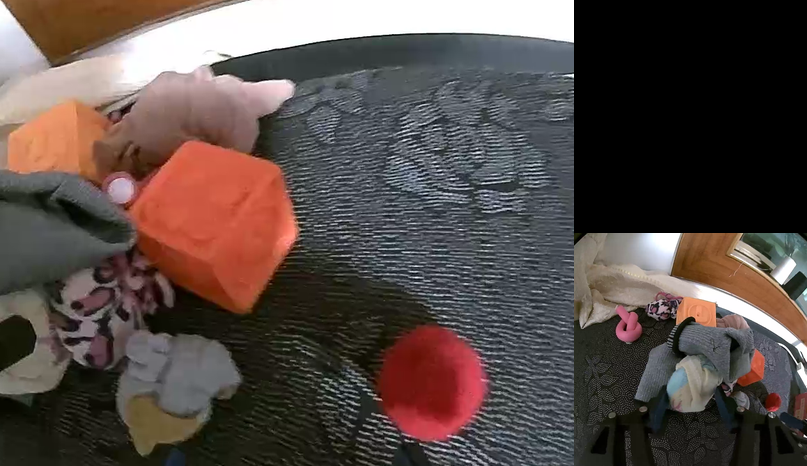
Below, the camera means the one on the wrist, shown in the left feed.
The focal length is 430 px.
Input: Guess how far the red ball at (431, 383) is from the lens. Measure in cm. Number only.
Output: 13.2
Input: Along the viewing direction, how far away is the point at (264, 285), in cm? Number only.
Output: 20.1
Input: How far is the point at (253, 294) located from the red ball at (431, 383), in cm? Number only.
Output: 9.2
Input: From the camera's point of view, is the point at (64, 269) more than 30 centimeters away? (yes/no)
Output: No.
